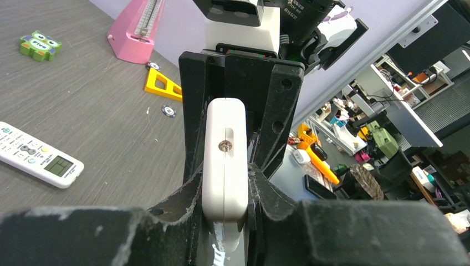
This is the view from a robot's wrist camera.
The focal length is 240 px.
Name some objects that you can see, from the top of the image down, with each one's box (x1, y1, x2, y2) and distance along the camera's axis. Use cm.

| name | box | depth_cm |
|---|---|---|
| pink kitchen scale | [108, 0, 165, 64] | 62.7 |
| black monitor | [388, 0, 470, 77] | 76.4 |
| green owl toy | [20, 30, 62, 62] | 47.6 |
| poker chip | [162, 105, 176, 117] | 63.2 |
| white remote control | [0, 121, 84, 188] | 33.6 |
| black smartphone | [304, 175, 337, 200] | 86.9 |

